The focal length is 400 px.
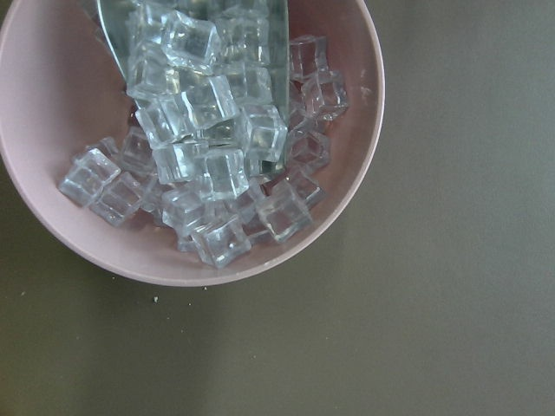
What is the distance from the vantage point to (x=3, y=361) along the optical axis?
0.297 metres

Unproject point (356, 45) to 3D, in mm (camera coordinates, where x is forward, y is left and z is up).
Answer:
(219, -43, 88)

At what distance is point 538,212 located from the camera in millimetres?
297

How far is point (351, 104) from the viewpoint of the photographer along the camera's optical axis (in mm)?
240

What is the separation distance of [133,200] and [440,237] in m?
0.216

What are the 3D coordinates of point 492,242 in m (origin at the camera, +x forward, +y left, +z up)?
(0.297, -0.158, -0.026)

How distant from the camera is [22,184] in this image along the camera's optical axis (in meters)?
0.203

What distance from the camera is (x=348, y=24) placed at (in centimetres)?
22.0

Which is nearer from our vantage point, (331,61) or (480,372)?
(331,61)

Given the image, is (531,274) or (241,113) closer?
(241,113)

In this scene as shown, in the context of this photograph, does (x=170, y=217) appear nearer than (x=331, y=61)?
Yes

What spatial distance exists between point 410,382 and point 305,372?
0.255 ft

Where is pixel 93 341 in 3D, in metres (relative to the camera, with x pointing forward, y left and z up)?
(0.297, 0.137, -0.100)

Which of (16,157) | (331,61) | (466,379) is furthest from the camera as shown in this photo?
(466,379)

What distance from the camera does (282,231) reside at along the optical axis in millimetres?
223

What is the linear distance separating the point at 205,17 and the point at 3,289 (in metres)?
0.247

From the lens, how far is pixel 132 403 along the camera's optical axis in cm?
29.6

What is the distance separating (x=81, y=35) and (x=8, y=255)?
0.171 meters

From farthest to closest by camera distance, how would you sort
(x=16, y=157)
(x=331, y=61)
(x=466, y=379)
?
(x=466, y=379), (x=331, y=61), (x=16, y=157)

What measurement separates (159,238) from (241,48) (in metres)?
0.126

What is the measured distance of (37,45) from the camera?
8.69 inches

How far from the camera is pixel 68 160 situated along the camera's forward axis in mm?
246

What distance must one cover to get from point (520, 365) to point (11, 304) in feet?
1.248
